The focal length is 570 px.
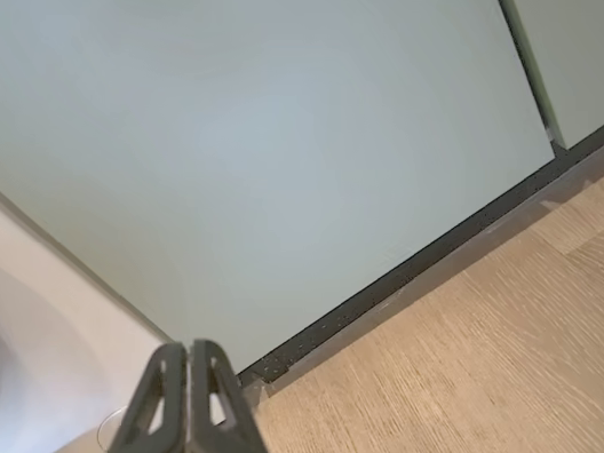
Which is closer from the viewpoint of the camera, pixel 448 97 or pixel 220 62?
pixel 220 62

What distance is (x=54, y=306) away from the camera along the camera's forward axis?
0.51 m

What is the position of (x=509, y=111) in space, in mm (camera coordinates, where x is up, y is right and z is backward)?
(103, 186, -571)

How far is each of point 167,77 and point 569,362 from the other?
1.431 ft

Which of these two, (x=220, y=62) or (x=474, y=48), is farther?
(x=474, y=48)

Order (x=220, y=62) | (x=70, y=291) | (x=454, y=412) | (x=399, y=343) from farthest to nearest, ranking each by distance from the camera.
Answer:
(x=399, y=343)
(x=454, y=412)
(x=70, y=291)
(x=220, y=62)

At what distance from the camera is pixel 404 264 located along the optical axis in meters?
0.64

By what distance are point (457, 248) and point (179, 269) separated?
12.34 inches

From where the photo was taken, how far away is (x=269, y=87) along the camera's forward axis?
1.570ft

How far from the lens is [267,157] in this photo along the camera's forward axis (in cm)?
50.8

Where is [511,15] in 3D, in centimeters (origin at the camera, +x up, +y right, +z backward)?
(17.4, 17.0, -52.4)

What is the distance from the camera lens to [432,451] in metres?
0.55

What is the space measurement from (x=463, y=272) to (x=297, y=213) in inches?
9.45

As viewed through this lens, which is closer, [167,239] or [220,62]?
[220,62]

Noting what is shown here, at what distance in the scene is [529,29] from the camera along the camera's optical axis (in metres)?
0.54

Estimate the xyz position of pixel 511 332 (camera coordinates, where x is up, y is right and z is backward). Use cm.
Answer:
(-10.8, 20.6, -60.0)

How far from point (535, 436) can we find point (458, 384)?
0.09 metres

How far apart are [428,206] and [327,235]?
4.16 inches

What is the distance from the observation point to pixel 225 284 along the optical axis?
0.56 m

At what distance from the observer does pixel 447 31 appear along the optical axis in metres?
0.51

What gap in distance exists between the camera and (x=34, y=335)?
516mm

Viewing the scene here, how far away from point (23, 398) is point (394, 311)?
43.9 centimetres

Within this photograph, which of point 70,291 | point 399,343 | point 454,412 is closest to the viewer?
point 70,291
